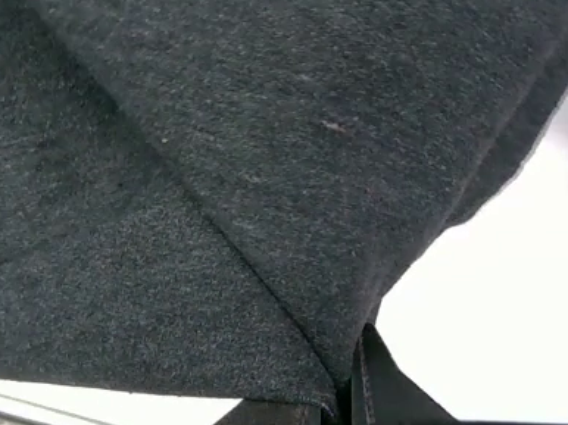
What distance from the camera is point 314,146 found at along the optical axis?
124mm

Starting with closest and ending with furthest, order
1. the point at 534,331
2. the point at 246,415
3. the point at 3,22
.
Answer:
the point at 246,415
the point at 3,22
the point at 534,331

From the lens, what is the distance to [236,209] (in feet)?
0.389

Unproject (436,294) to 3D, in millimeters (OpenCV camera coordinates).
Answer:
(105, 57, 391)

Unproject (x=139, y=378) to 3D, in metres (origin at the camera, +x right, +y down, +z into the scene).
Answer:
(-0.028, 0.032, 0.114)

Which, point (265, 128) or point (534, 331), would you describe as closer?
point (265, 128)

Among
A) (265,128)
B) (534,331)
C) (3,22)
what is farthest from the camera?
(534,331)

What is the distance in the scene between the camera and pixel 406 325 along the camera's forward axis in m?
0.388

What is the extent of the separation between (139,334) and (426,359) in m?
0.305

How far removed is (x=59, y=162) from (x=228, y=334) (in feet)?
0.213

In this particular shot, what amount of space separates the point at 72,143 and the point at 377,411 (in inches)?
3.91

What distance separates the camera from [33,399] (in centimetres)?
38.7

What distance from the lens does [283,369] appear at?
0.103m

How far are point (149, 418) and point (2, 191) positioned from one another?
0.908ft

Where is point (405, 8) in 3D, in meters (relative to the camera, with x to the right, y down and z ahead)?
(0.028, -0.047, 0.133)

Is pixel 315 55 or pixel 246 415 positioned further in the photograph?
pixel 315 55

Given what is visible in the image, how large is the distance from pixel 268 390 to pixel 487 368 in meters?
0.328

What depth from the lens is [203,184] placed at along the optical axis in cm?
12.1

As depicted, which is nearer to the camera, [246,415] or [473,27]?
[246,415]

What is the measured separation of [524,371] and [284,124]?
330 mm

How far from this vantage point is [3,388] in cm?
38.9

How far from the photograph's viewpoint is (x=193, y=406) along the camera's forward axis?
0.381m

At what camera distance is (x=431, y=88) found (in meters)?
0.132
